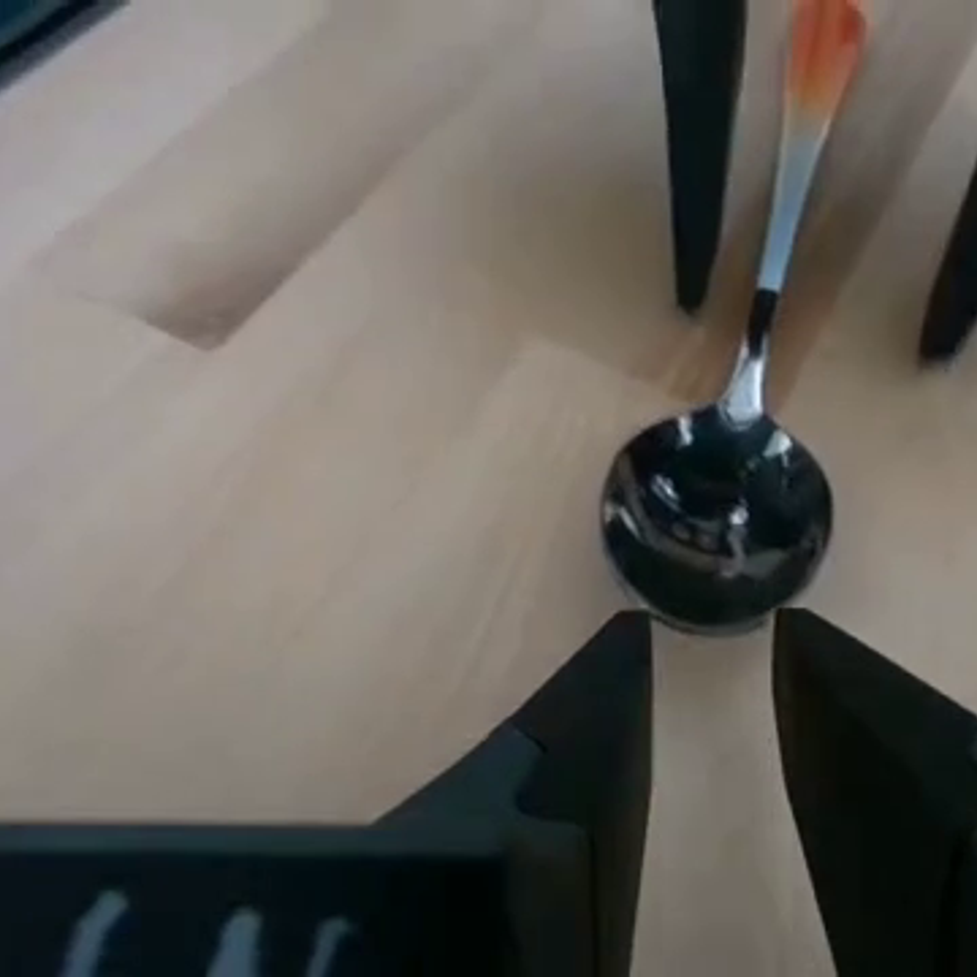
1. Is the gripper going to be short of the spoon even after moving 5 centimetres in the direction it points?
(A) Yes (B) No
B
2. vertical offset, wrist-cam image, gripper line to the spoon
0.7 centimetres up
